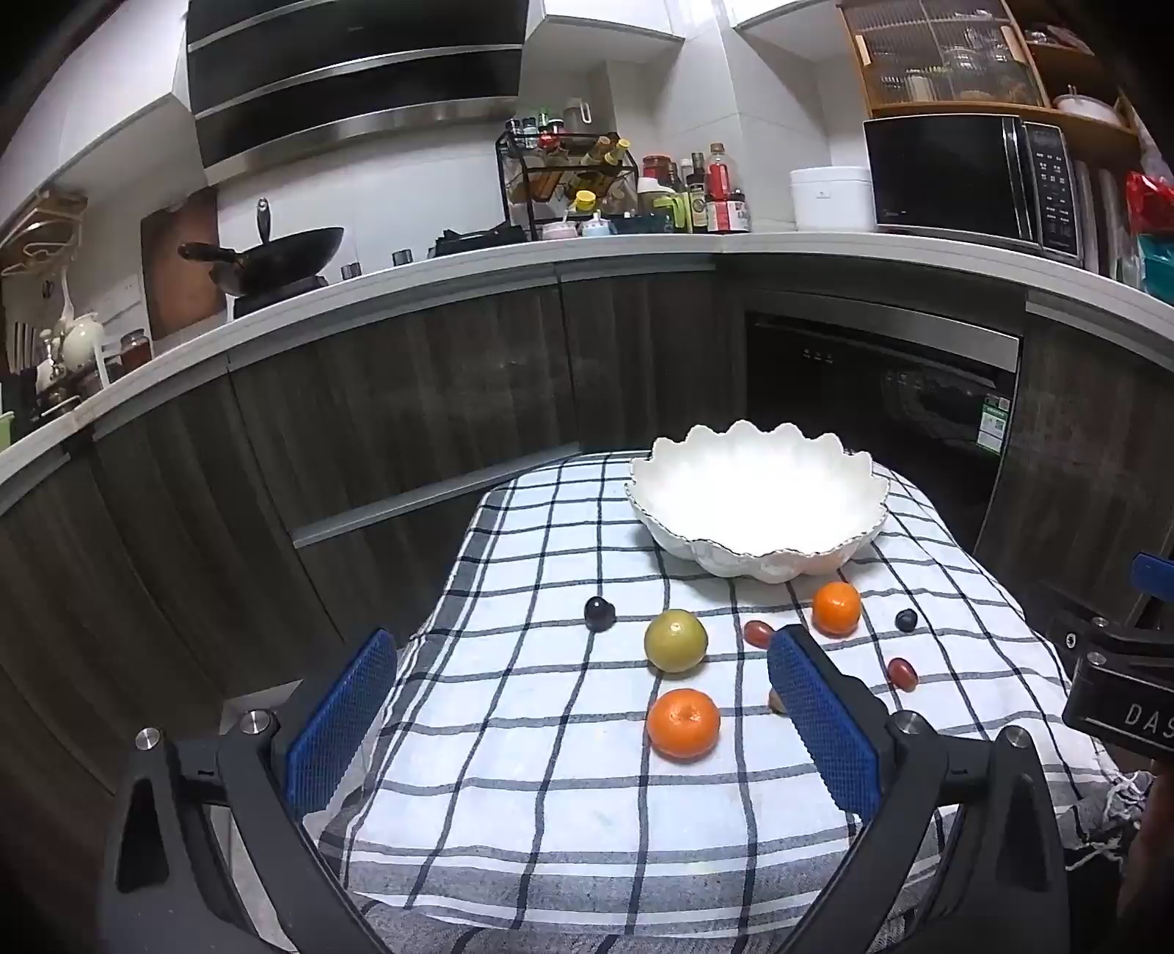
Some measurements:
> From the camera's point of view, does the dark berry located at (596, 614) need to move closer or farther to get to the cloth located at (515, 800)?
Closer.
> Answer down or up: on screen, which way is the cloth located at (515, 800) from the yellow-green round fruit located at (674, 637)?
Down.
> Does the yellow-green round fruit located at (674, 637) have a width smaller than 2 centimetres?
No.
